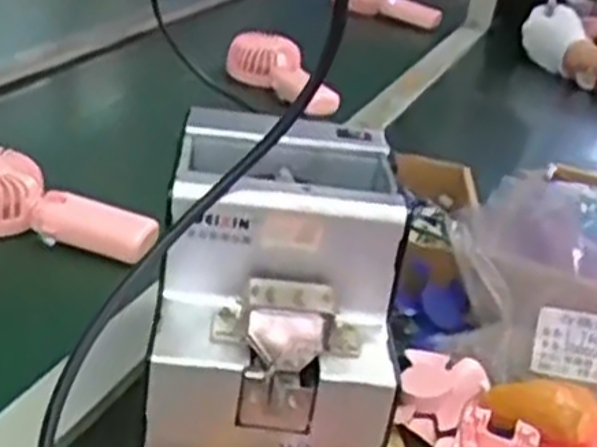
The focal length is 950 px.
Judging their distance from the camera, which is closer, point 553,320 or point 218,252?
point 218,252

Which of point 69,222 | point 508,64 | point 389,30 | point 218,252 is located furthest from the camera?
point 389,30

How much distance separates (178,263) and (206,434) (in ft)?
0.297

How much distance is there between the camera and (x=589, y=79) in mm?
1189

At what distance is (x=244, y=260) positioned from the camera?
50.0 cm

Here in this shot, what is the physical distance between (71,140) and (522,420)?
1.476 meters

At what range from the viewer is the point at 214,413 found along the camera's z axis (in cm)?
47.7

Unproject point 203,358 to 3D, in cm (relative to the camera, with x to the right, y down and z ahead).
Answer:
(-4.7, 6.7, 46.9)

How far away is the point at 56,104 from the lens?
177.5cm

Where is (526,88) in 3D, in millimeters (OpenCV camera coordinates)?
(284, -169, 1205)

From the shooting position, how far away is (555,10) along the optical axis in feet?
4.075

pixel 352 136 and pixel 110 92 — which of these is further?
pixel 110 92

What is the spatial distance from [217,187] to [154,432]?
0.130 meters

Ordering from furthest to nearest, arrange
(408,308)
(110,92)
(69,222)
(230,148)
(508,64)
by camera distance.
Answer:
(110,92)
(508,64)
(69,222)
(408,308)
(230,148)

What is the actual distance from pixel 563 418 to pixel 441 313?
124mm

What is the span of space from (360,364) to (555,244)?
0.217 metres

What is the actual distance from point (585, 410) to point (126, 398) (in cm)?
25.3

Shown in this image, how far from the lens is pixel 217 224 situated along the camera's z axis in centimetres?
48.9

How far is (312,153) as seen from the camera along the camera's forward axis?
558mm

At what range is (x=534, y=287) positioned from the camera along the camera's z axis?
1.959ft

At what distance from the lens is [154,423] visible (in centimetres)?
48.3

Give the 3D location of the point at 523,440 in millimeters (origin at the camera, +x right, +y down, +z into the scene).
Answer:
(122, 118, 526)

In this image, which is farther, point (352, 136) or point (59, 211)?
point (59, 211)
